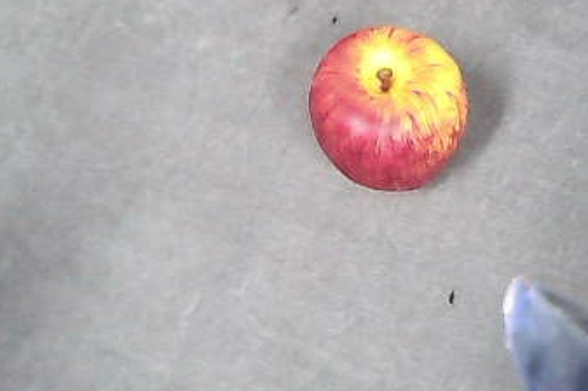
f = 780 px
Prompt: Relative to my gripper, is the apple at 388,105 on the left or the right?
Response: right

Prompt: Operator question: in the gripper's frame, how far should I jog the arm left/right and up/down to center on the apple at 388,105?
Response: right: 6.3 centimeters and down: 3.3 centimeters

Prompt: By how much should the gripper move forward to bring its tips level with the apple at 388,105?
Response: 20.8 centimeters

